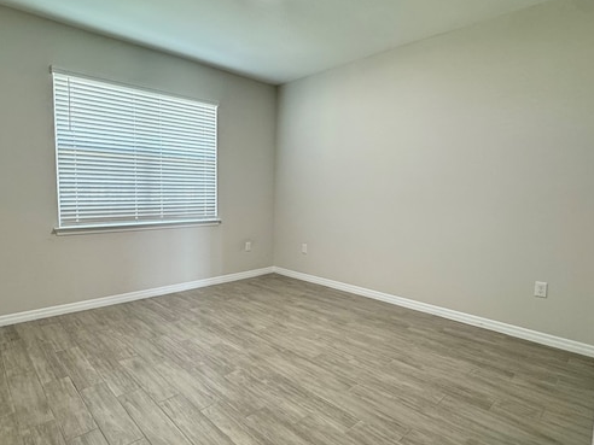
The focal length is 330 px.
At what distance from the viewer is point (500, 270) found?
2.84 metres

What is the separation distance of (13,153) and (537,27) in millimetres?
4199

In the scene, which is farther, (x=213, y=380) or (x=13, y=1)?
(x=13, y=1)

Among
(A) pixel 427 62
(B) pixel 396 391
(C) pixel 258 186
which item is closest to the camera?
(B) pixel 396 391

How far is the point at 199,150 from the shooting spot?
3787 mm

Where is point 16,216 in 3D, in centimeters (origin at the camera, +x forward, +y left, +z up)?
(258, 233, 5)

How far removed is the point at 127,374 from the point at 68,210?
1720mm

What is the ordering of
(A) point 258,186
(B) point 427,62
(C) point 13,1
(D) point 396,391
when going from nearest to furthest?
(D) point 396,391
(C) point 13,1
(B) point 427,62
(A) point 258,186

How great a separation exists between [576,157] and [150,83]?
3.72 meters

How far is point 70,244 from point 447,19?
3791 millimetres

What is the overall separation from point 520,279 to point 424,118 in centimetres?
161

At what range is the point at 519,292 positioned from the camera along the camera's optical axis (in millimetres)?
2756

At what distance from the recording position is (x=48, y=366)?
6.56ft

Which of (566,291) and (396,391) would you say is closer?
(396,391)

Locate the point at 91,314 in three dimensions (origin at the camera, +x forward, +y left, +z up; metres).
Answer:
(2.88, 1.88, -0.84)

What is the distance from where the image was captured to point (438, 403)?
184cm

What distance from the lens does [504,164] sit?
2779 mm

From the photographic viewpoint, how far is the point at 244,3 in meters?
2.46

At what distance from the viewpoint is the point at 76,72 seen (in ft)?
9.19

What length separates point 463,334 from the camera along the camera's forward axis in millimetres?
2763

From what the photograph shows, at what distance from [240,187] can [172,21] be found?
6.56 feet

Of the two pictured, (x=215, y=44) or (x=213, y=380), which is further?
(x=215, y=44)

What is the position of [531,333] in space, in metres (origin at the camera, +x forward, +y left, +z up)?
(2.70, -1.83, -0.87)
